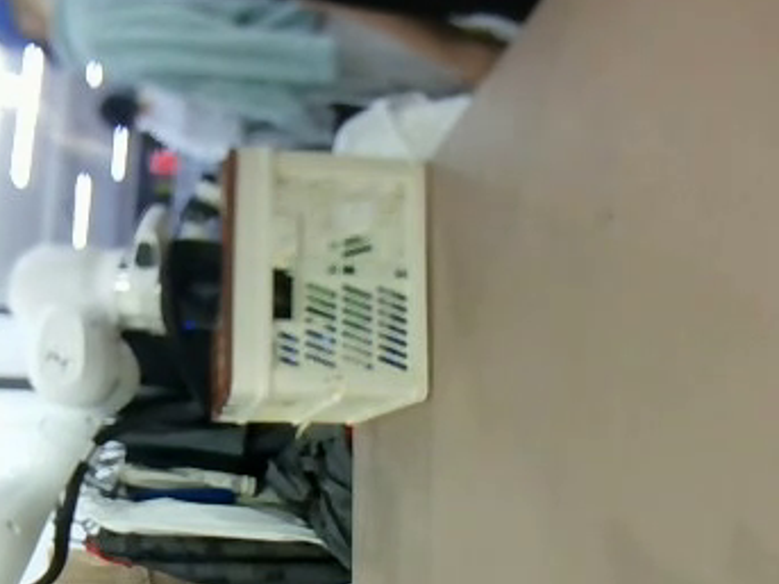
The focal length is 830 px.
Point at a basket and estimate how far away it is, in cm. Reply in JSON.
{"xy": [323, 326], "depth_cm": 81.3}
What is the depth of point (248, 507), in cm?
208.2
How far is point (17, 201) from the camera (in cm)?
447.6
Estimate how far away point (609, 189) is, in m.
0.455
